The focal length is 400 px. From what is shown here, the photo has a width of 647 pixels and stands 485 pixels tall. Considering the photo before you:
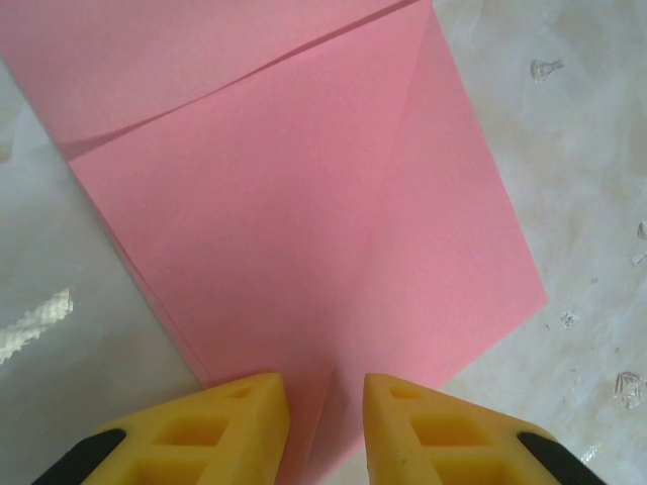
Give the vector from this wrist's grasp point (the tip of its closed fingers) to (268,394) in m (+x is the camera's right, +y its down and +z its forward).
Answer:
(-0.011, -0.004, -0.014)

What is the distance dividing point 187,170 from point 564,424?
0.463 ft

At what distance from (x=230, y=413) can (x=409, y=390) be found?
0.036 metres

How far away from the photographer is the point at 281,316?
3.64 inches

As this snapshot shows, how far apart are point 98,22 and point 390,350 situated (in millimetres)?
97

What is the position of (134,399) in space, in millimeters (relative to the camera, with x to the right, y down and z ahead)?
(-38, 32, 82)

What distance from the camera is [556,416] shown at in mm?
129

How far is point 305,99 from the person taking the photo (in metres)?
0.092

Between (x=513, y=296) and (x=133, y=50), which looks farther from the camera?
(x=513, y=296)

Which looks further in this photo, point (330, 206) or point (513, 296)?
point (513, 296)

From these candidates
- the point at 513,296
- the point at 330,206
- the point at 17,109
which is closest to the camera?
the point at 17,109

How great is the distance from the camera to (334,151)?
9.5cm

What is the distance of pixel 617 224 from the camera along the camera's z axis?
135mm

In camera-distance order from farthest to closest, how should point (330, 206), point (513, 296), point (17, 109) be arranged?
point (513, 296)
point (330, 206)
point (17, 109)

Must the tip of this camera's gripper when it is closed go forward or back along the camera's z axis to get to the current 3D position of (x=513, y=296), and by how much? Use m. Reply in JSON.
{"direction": "forward", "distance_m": 0.025}

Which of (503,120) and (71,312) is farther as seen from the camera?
(503,120)

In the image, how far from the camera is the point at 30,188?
73 mm

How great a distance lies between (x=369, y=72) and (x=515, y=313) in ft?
0.269

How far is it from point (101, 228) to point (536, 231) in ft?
0.387

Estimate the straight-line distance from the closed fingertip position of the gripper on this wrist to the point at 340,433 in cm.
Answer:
1.6

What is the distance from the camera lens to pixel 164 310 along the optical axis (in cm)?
8.3

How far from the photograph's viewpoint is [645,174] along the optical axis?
0.139 meters

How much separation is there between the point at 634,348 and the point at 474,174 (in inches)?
3.78

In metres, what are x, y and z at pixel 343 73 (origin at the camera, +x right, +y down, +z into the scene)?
(0.006, -0.041, 0.095)

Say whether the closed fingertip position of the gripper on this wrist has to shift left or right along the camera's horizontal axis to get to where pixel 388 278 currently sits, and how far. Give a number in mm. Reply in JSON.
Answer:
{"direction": "right", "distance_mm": 18}

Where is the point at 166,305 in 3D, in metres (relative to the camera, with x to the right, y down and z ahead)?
(-0.032, 0.012, 0.083)

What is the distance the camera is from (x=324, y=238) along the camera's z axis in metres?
0.095
